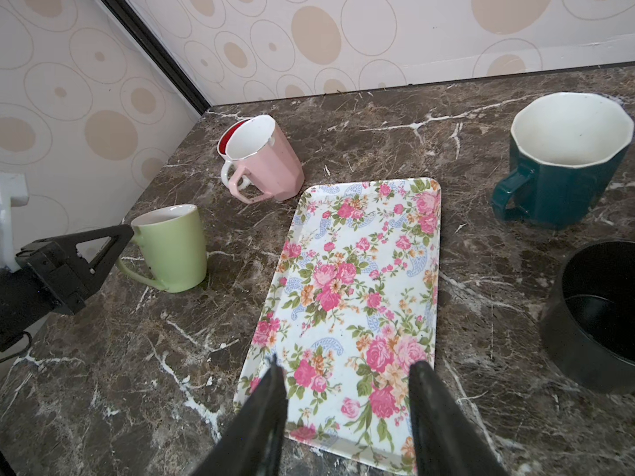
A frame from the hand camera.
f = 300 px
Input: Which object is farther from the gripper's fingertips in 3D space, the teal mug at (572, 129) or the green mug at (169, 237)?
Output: The green mug.
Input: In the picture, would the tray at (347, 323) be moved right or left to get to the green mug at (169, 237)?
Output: Left.
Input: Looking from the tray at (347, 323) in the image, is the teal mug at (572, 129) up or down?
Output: Up.
